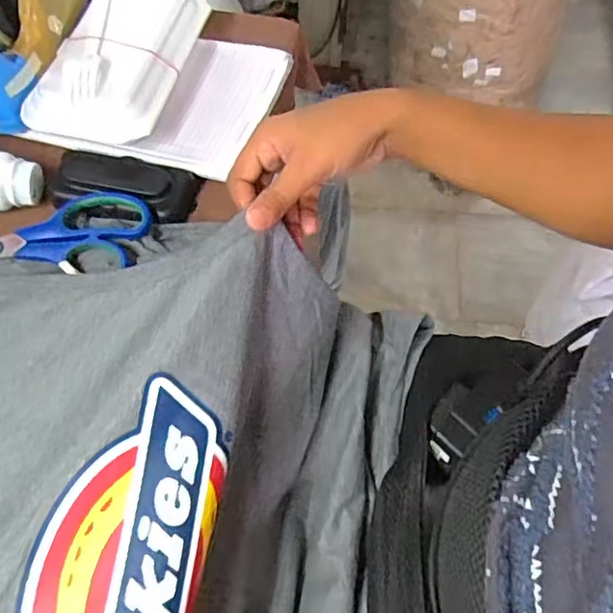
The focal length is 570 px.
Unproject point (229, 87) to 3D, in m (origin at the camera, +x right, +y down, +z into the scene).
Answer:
(-0.068, -0.194, 0.494)

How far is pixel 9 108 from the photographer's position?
0.44 meters

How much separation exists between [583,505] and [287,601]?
268 millimetres

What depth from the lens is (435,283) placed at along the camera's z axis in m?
1.40

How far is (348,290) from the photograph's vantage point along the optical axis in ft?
4.63

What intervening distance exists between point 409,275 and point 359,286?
12.4 cm

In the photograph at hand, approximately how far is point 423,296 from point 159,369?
112.9cm

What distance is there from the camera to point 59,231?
400mm

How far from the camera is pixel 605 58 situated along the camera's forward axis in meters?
1.60

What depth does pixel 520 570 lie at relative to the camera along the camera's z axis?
0.940ft

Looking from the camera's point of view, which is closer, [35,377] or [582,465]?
[582,465]

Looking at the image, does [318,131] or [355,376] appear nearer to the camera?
[318,131]

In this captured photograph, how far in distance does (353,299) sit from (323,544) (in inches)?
39.75

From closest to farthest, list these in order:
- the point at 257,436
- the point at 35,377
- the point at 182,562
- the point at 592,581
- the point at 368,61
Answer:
the point at 592,581, the point at 182,562, the point at 35,377, the point at 257,436, the point at 368,61

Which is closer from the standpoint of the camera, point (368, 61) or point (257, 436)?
point (257, 436)

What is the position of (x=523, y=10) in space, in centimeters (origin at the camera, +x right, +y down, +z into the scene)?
(42.0, -57.4, 109.6)

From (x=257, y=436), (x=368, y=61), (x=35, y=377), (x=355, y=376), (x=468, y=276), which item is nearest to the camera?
(x=35, y=377)

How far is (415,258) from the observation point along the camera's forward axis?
4.518ft

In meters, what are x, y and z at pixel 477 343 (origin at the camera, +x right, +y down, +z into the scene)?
(0.155, 0.033, 0.534)

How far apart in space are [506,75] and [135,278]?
44.73 inches

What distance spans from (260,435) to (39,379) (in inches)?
6.11

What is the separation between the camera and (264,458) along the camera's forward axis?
42.4 cm

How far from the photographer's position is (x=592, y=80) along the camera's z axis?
5.318 ft
